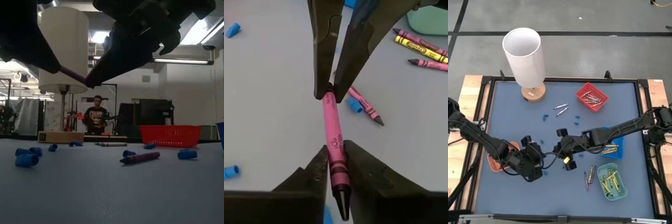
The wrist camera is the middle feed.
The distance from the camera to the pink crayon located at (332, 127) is 4 inches.
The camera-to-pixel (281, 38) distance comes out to 11 inches.
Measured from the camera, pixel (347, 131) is 9 inches away.
